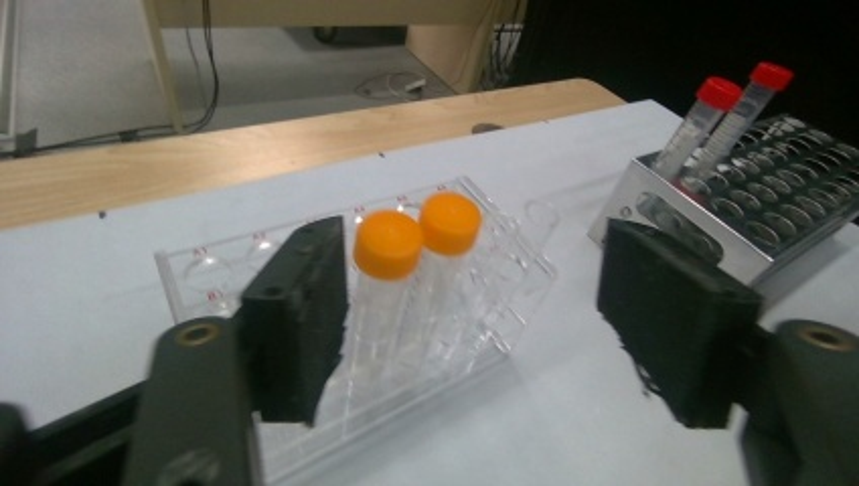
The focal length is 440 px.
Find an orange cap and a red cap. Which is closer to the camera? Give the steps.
Orange cap: at (389, 239), depth ≈ 13.2 cm
Red cap: at (720, 94), depth ≈ 25.2 cm
Compare the depths: 13.2 < 25.2
Closer: orange cap
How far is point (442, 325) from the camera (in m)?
0.179
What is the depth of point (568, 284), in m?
0.306
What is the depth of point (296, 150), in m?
0.388
